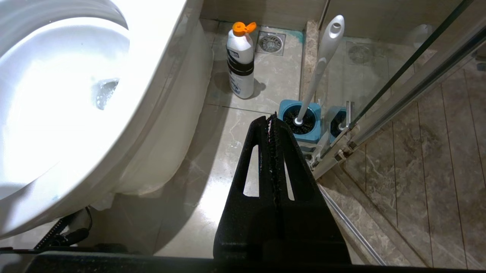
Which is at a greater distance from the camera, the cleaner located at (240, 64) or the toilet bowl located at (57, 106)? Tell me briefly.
The cleaner, I'd say.
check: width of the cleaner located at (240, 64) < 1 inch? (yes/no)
No
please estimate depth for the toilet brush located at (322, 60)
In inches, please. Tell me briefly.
14.6 inches.
